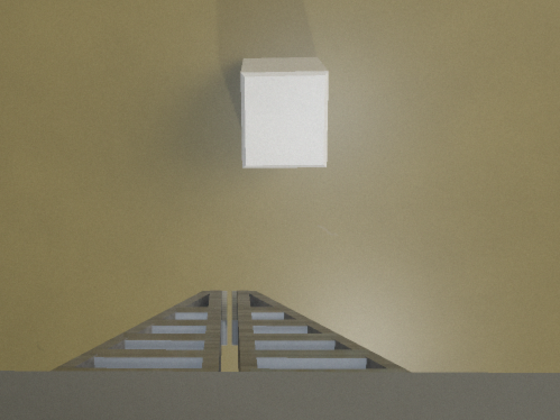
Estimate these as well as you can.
Prompt: So is the block seen at (284,112) left of the fingers, or right of them?
A: right
B: left
Response: A

Prompt: So is point (56,265) left of the fingers, or right of them?
A: right
B: left
Response: B

Prompt: So is point (327,294) left of the fingers, or right of them?
A: left
B: right
Response: B

Prompt: So is point (112,107) left of the fingers, or right of them?
A: right
B: left
Response: B

